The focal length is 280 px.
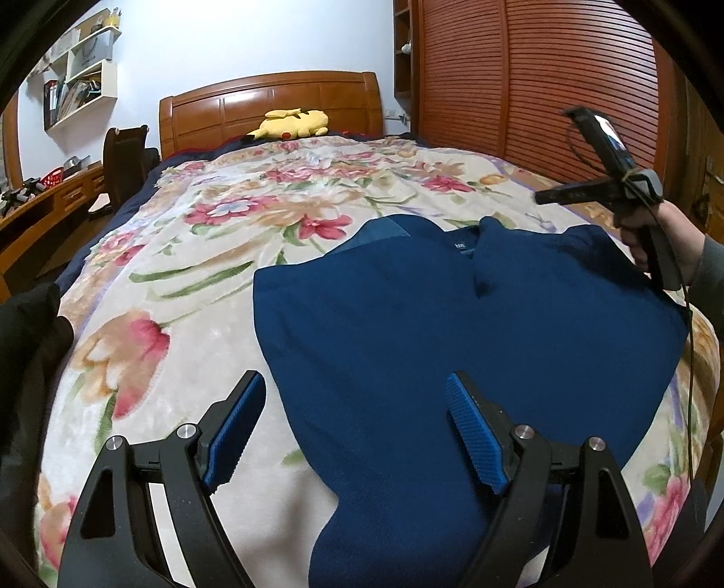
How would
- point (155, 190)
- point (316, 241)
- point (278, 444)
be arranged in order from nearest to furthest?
point (278, 444) → point (316, 241) → point (155, 190)

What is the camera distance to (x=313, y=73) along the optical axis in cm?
126.5

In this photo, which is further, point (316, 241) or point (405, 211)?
point (405, 211)

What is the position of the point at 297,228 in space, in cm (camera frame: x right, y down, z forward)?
(-8.8, -11.7, 41.3)

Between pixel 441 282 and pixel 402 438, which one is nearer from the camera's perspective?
pixel 402 438

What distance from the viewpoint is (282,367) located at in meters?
0.19

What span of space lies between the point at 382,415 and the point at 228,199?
60.7 cm

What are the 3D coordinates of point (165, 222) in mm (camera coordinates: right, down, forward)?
(-418, -181, 497)

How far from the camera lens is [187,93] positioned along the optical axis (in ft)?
3.53

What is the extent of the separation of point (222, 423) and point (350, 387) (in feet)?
0.35

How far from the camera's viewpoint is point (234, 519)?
0.361ft

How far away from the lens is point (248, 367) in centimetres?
20.1

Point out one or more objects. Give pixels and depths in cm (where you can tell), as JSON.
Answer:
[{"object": "navy sweater", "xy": [452, 343]}, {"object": "floral bedspread", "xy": [190, 271], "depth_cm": 31.9}]

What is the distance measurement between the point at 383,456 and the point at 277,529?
73mm

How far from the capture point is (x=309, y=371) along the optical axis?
18.4 centimetres

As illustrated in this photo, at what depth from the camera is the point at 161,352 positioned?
208 mm

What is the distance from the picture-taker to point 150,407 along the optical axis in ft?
0.54

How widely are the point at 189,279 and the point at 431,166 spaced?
2.479 feet
